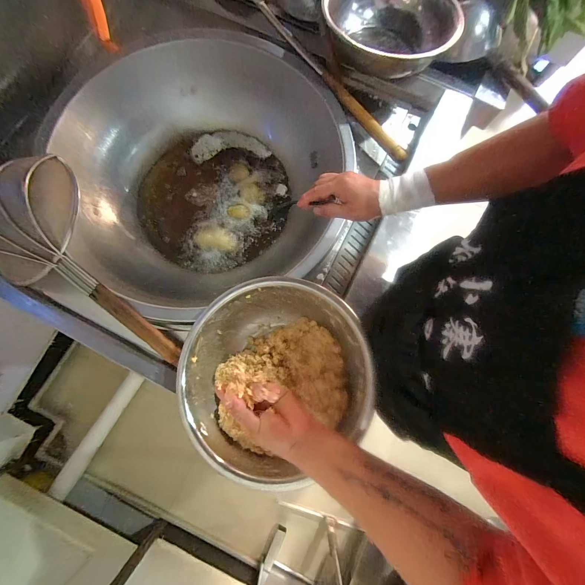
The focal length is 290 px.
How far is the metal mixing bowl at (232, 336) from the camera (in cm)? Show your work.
Edge pixels: (276, 277), (276, 490)
Actual size ≈ 42.9 cm
Apparent size = 490 - 277 = 213 px
Depth = focal length · actual size / apparent size = 290 · 42.9 / 213 = 58.4 cm
